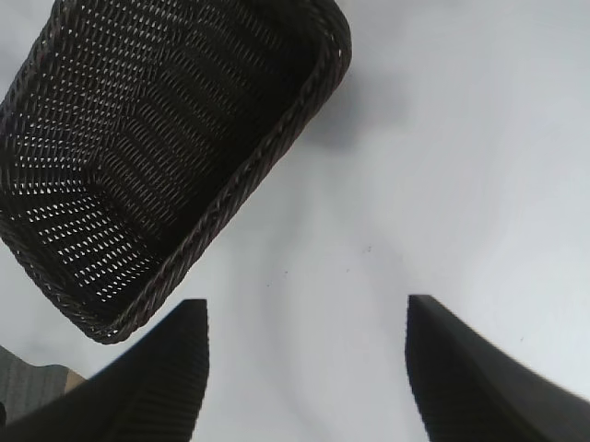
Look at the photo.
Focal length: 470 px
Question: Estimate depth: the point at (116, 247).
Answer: I'd estimate 15.5 in.

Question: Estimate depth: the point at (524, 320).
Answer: I'd estimate 12.7 in.

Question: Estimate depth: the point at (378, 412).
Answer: I'd estimate 14.3 in.

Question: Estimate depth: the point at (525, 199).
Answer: I'd estimate 12.5 in.

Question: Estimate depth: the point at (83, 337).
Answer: I'd estimate 18.7 in.

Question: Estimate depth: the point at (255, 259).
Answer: I'd estimate 15.3 in.

